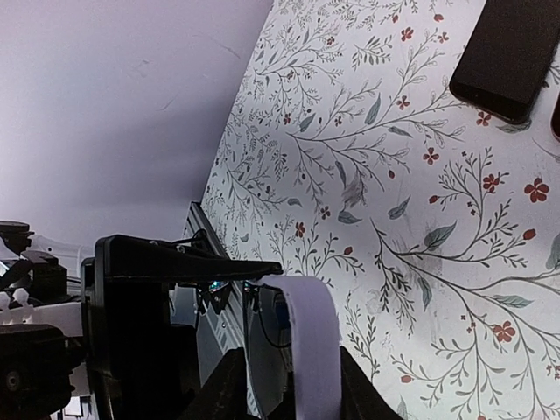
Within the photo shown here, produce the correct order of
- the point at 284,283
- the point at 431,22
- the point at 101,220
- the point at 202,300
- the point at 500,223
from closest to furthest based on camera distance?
the point at 284,283
the point at 500,223
the point at 431,22
the point at 202,300
the point at 101,220

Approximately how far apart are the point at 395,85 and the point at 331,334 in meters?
0.25

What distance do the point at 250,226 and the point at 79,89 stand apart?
460mm

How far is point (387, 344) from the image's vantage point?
8.91 inches

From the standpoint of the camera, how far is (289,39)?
1.454 feet

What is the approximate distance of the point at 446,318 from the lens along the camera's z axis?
18.7cm

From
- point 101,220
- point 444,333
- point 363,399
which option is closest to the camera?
point 363,399

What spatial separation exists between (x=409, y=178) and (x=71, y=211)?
0.69m

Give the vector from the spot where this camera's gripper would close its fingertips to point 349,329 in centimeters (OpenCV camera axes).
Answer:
(6.4, 6.2, 17.1)

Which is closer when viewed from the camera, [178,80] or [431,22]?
[431,22]

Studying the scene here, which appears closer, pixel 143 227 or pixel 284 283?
pixel 284 283

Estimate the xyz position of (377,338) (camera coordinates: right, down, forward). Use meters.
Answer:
(0.084, 0.113, 0.236)

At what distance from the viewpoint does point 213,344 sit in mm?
506

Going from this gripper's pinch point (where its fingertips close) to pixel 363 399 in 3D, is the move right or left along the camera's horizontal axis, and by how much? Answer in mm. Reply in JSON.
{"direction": "right", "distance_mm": 19}

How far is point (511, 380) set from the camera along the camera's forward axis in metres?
0.13

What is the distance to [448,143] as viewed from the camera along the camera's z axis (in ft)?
0.68

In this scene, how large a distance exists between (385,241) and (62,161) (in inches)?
25.43

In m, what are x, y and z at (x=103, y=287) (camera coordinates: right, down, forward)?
(-0.083, 0.037, 0.119)

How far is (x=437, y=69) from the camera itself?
218 mm

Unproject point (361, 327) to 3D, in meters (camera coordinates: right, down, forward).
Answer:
(0.074, 0.109, 0.252)

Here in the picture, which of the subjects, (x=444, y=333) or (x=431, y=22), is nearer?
(x=444, y=333)

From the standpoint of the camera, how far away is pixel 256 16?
0.59 m

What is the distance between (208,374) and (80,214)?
46.1 cm

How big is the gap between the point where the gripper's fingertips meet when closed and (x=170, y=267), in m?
0.06

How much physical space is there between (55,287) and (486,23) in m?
0.41

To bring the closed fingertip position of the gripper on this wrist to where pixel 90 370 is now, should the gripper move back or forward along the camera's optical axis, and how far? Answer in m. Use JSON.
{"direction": "forward", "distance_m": 0.025}

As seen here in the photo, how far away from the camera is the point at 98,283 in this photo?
0.12 metres
